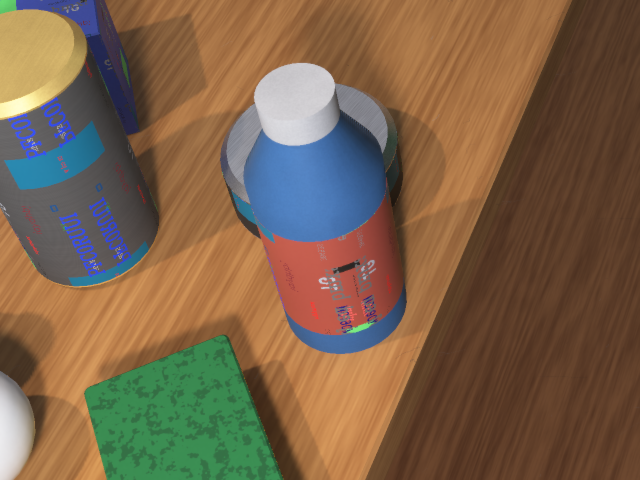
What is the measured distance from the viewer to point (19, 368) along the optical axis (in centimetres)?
52.9

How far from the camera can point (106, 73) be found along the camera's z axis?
0.580m

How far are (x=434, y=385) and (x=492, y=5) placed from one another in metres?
0.648

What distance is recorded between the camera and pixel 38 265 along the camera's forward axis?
0.547 m

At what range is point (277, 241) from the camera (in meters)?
0.453

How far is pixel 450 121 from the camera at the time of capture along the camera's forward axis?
22.97 inches

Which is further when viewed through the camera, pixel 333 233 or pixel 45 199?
pixel 45 199

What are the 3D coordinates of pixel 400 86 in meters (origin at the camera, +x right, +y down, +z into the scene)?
(0.042, -0.081, 0.605)

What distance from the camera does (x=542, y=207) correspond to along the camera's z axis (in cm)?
134.2

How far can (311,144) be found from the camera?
0.424 m

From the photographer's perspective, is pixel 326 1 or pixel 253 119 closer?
pixel 253 119

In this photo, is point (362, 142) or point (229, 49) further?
point (229, 49)

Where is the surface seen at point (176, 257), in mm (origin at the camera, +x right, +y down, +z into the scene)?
(-69, 8, 556)

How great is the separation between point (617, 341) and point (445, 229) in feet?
2.390

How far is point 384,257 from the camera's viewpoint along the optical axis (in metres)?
0.472

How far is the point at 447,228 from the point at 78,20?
0.209 meters

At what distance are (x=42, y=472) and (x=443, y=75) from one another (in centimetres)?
28.4
